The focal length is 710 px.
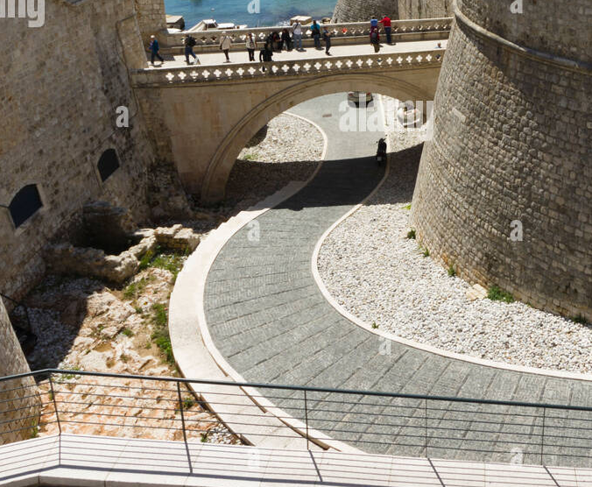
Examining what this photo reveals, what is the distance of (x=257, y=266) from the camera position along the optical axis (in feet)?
59.6

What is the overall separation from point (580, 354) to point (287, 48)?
15.8 m

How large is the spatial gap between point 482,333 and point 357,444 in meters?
3.53

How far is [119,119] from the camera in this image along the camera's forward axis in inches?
868

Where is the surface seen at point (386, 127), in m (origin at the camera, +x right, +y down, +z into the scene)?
(3.70, -4.73, 28.58)

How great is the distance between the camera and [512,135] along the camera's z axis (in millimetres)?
13718

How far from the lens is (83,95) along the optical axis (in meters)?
20.4

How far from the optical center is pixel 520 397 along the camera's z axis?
1177 cm

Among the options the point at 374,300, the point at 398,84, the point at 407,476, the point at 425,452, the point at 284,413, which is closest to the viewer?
the point at 407,476

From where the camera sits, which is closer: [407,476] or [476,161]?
[407,476]

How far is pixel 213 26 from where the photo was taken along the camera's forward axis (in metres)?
31.9

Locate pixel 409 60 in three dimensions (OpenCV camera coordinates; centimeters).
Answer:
(369, -596, 2256)

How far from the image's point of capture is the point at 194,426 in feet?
42.9

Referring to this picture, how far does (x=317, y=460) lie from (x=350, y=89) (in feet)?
57.9

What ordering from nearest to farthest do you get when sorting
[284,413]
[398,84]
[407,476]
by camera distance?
[407,476]
[284,413]
[398,84]

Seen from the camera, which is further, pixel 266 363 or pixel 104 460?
pixel 266 363

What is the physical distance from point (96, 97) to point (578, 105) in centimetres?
1391

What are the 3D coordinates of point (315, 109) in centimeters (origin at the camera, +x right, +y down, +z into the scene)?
(93, -625, 3302)

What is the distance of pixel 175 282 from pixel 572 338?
9.63 meters

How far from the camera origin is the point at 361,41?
84.6 ft

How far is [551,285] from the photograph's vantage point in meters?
13.5

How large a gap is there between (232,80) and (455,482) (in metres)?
17.7

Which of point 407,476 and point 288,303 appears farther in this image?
point 288,303
